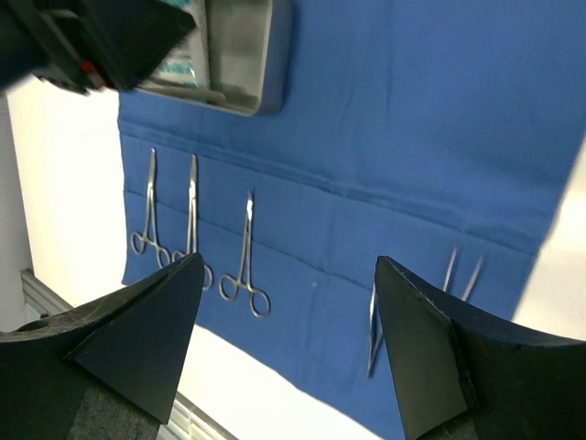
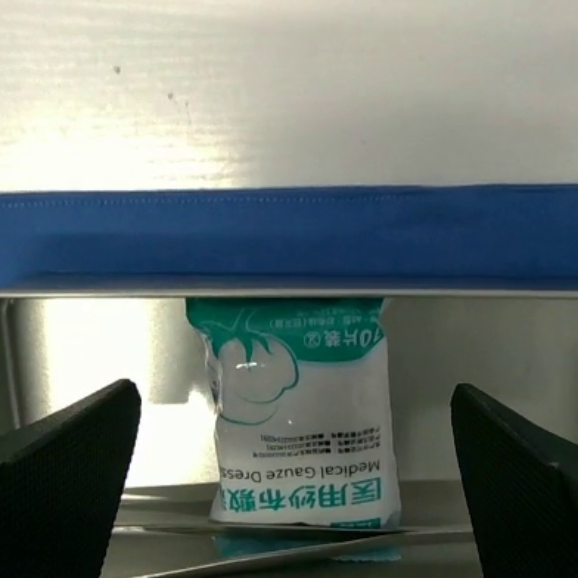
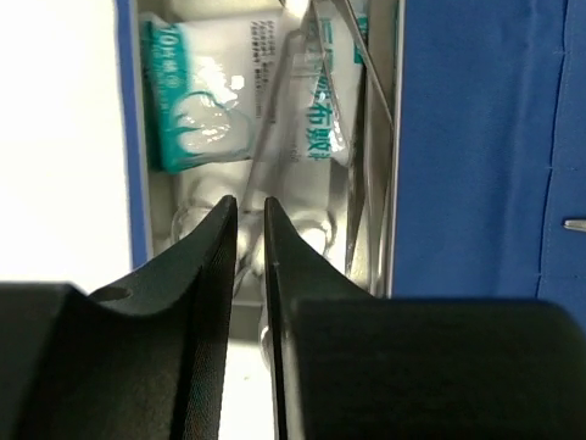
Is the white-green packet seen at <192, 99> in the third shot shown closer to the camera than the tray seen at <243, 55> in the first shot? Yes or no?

yes

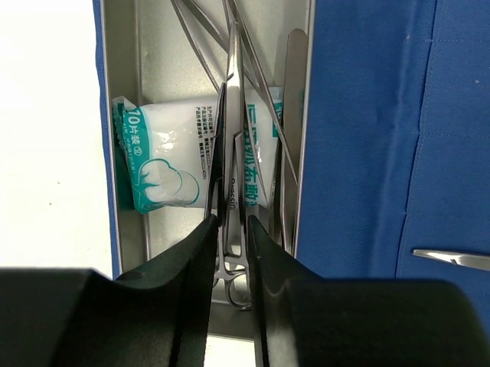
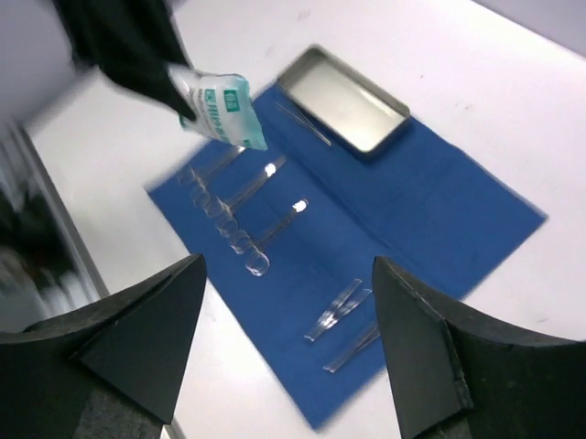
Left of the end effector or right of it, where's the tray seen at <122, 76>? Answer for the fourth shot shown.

left

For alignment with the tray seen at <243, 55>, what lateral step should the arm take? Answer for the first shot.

left by 1.7 inches

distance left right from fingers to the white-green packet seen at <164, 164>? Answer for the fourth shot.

left by 1.2 inches

